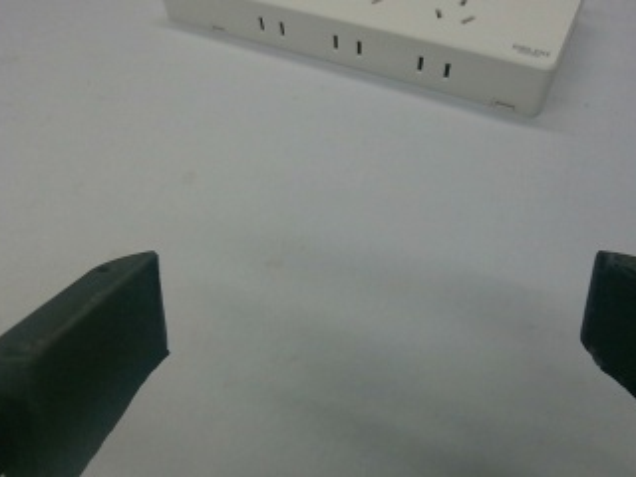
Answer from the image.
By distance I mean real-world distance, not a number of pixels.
direct distance the spot at [474, 384]–the spot at [0, 82]: 283 mm
power strip pixel: [378, 38]
the spot at [171, 275] z distance from camera: 157 mm
